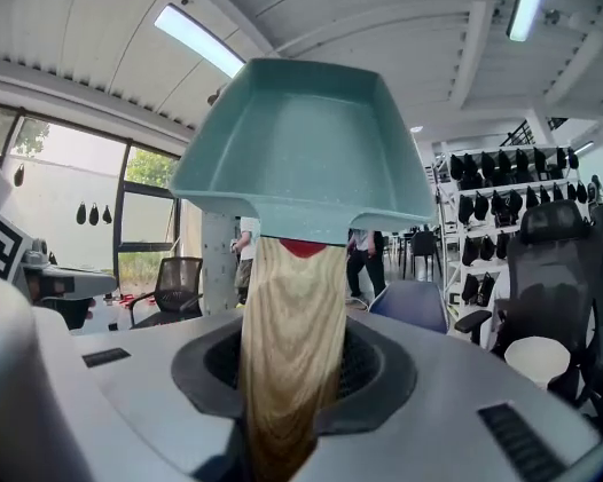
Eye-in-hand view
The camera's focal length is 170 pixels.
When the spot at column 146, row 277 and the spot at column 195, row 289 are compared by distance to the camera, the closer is the spot at column 195, row 289.
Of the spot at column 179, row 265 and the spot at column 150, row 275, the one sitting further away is the spot at column 150, row 275.
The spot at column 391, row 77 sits 1.4 m from the camera.
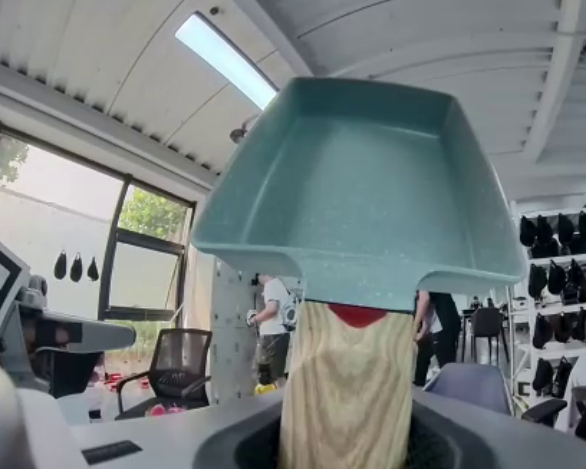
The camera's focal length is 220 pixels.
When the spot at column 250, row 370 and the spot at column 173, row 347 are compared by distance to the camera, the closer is the spot at column 173, row 347.
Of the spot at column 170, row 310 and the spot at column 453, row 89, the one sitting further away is the spot at column 170, row 310.
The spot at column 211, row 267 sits 2.3 m from the camera.
